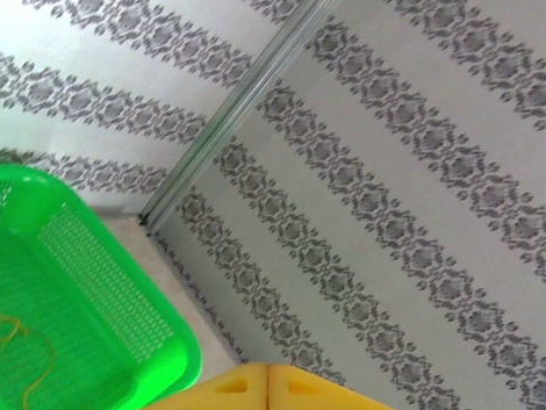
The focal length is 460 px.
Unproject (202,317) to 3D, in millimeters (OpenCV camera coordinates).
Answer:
(-126, 202, 813)

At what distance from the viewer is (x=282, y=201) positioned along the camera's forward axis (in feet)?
2.67

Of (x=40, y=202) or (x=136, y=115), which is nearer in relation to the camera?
(x=40, y=202)

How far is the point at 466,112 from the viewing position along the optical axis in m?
0.67

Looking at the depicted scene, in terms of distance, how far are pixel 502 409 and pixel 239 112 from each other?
2.066ft

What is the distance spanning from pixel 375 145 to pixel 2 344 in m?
0.58

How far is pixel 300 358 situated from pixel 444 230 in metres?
0.33

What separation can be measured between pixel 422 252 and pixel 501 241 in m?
0.11

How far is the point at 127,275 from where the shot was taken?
0.62 metres

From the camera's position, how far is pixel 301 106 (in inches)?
31.31

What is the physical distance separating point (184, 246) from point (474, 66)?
0.61 m

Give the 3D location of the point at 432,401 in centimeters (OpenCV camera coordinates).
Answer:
(24.2, 29.7, 68.3)

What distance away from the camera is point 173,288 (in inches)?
31.63

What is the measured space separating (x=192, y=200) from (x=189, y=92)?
235 mm

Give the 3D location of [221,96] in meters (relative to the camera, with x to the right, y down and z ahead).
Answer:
(-0.092, -0.192, 0.821)

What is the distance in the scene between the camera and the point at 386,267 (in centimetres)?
72.2

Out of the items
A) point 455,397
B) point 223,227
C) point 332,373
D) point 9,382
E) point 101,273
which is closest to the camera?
point 9,382

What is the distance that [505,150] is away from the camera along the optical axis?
0.64 metres

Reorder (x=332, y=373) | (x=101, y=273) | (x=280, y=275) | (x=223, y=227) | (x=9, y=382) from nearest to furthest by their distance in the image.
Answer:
(x=9, y=382) → (x=101, y=273) → (x=332, y=373) → (x=280, y=275) → (x=223, y=227)

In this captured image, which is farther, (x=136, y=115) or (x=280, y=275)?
(x=280, y=275)

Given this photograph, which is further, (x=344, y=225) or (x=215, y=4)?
(x=344, y=225)

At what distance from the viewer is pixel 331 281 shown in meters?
0.77

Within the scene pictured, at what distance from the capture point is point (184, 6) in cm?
62.6
